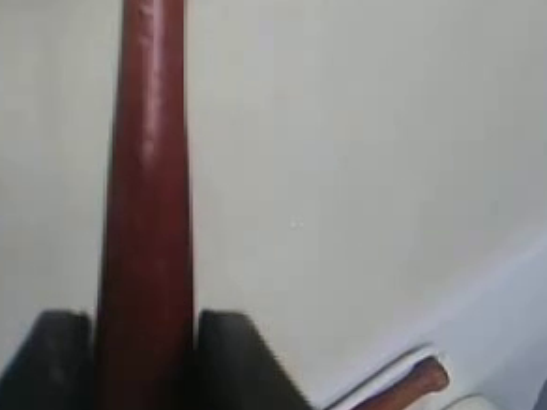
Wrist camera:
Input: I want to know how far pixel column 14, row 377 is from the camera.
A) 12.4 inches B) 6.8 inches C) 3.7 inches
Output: C
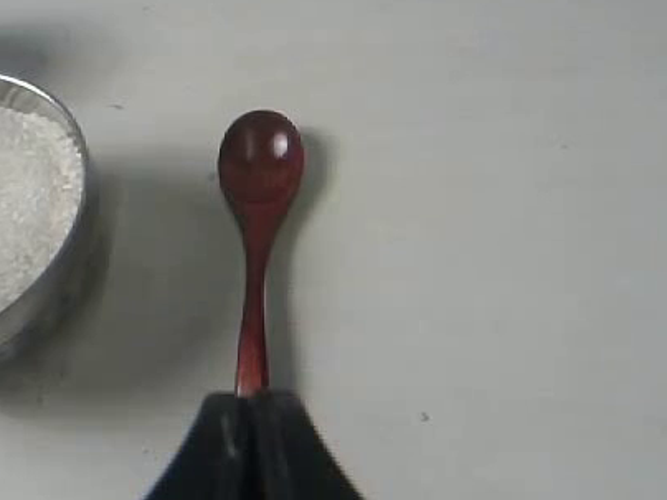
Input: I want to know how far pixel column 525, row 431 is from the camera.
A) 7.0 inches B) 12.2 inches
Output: B
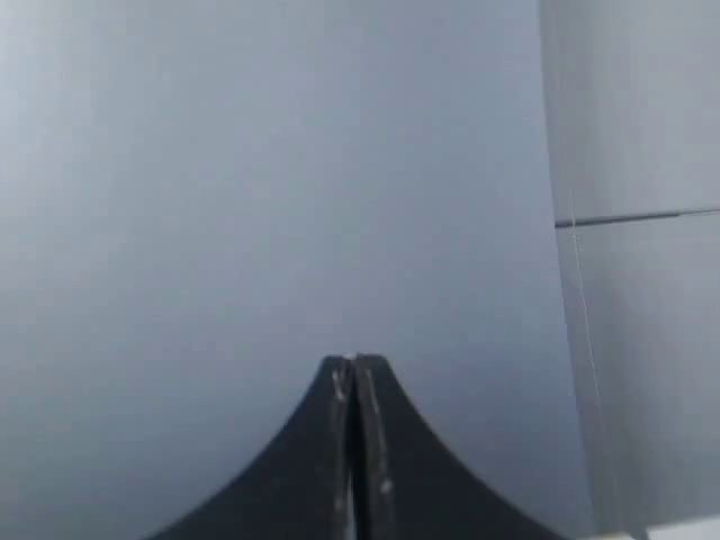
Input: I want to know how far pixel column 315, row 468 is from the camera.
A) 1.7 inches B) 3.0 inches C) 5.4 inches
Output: B
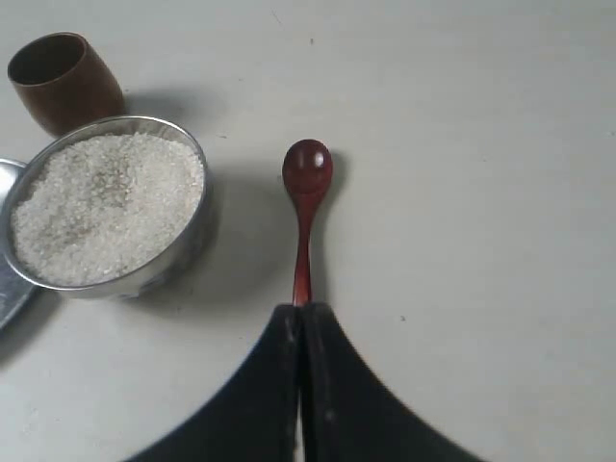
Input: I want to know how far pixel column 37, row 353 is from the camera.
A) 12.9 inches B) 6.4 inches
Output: A
